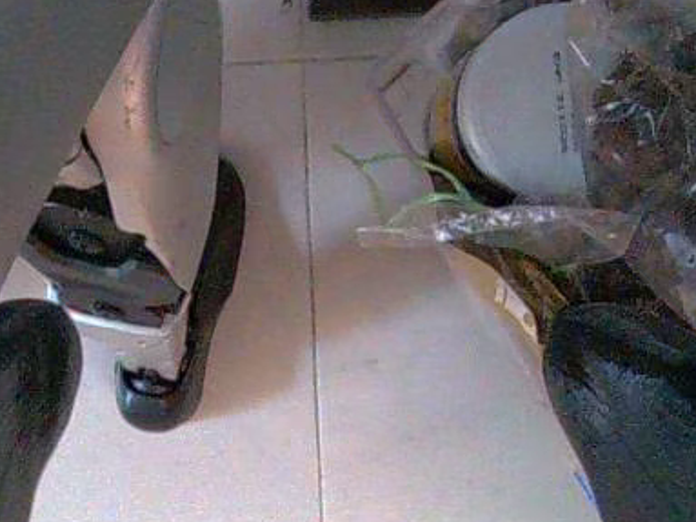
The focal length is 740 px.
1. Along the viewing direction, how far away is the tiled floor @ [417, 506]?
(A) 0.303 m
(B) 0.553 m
B
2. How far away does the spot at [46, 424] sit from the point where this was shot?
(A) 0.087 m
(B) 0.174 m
A
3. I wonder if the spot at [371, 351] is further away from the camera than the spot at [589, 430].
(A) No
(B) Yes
B
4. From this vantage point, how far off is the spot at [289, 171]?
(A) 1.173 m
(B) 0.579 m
B
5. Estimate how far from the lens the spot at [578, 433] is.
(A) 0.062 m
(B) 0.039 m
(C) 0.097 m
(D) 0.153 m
C
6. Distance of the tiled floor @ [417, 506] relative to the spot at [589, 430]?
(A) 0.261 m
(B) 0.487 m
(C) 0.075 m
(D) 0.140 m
B
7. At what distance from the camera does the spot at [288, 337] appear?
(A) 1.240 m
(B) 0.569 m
B
